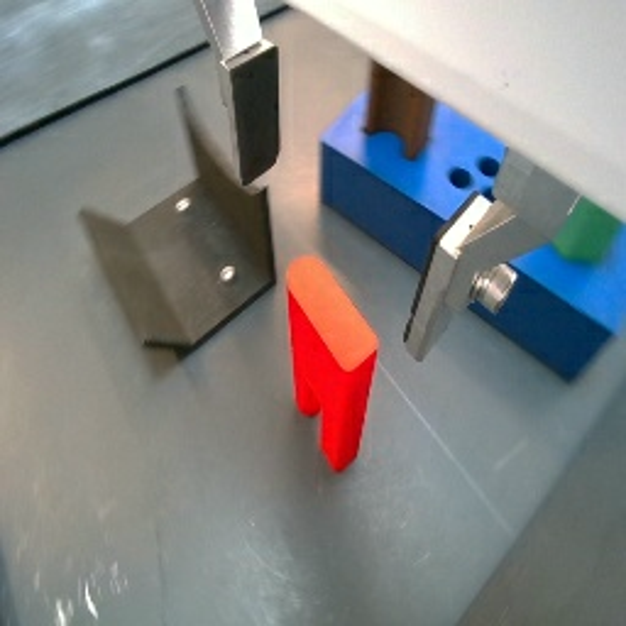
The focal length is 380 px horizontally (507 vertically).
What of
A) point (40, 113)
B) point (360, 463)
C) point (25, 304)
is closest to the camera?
point (360, 463)

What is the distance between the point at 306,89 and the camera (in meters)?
0.430

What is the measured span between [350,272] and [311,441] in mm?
112

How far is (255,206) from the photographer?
0.263m

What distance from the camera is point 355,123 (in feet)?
1.044

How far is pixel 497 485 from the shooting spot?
238 millimetres

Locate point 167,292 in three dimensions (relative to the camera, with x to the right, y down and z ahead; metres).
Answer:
(-0.108, -0.014, 0.299)

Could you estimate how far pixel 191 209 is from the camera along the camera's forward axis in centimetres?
33.9

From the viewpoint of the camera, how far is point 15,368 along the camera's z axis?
280 millimetres

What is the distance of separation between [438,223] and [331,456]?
0.145 metres

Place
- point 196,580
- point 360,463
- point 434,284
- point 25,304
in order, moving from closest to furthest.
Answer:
point 434,284 → point 196,580 → point 360,463 → point 25,304

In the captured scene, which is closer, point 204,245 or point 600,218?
point 600,218

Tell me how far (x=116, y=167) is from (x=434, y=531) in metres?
0.368

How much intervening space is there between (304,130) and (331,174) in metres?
0.095

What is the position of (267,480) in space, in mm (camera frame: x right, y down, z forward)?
(-24, 78, 242)

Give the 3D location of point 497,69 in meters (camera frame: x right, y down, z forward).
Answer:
(0.033, -0.032, 0.065)

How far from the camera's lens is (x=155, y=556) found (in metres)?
0.223

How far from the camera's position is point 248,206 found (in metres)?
0.276

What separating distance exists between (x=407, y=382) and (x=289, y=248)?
0.129m

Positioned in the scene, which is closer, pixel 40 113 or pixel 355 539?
pixel 355 539

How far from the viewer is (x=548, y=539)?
0.207 metres

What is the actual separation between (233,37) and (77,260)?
25.8cm

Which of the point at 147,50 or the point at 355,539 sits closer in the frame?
the point at 355,539
